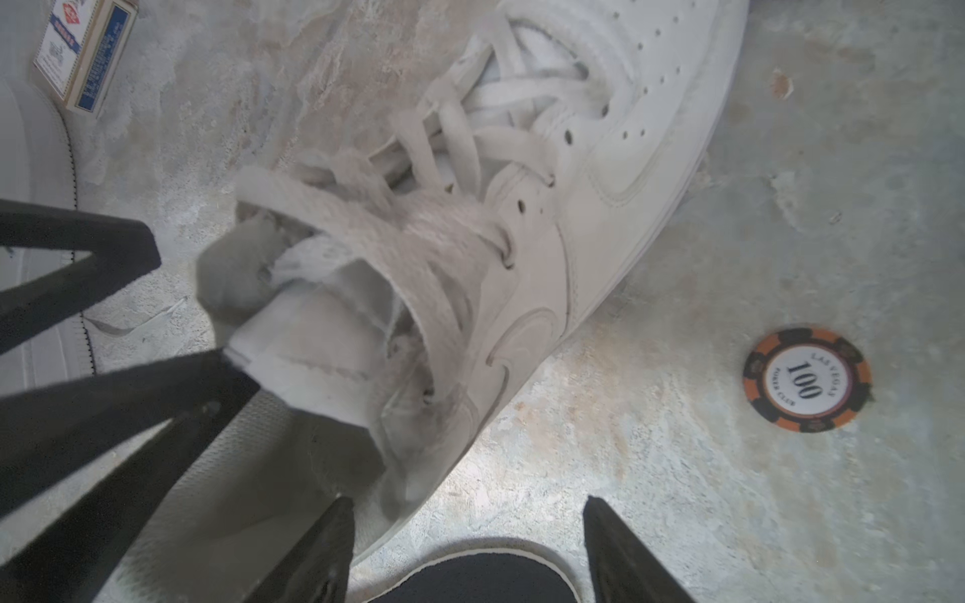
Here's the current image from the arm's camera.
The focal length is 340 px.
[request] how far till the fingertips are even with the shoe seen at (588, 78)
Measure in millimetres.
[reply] 67 mm.
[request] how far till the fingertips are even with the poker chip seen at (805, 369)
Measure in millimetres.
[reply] 54 mm.
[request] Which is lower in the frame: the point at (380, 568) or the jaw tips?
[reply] The point at (380, 568).
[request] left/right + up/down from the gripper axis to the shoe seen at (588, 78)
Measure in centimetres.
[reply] Right by 3.8 cm, up by 10.4 cm.
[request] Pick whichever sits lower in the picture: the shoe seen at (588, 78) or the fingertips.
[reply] The fingertips.
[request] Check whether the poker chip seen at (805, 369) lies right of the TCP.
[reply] Yes.
